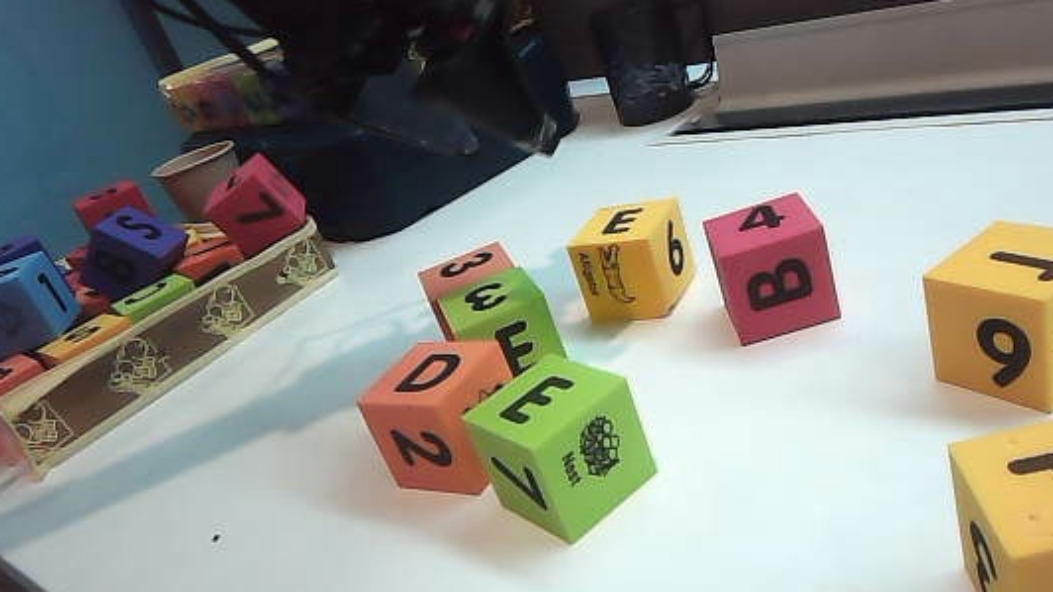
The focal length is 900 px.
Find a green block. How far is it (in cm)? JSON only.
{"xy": [559, 436], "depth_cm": 34.2}
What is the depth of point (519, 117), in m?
0.411
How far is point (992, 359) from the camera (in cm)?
34.9
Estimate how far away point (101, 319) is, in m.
0.637
